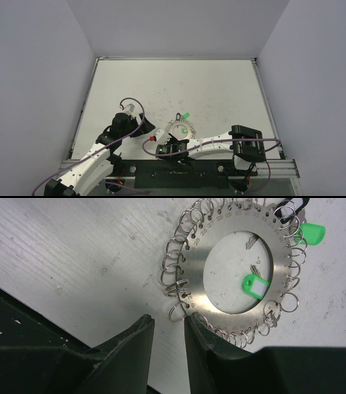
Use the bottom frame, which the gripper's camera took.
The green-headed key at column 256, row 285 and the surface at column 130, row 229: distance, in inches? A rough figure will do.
6 inches
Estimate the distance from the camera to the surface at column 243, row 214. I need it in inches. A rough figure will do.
7 inches
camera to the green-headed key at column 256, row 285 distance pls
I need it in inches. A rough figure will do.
8 inches
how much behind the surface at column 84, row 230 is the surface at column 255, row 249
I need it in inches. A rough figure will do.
2 inches
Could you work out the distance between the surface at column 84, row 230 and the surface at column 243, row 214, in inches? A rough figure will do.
6 inches
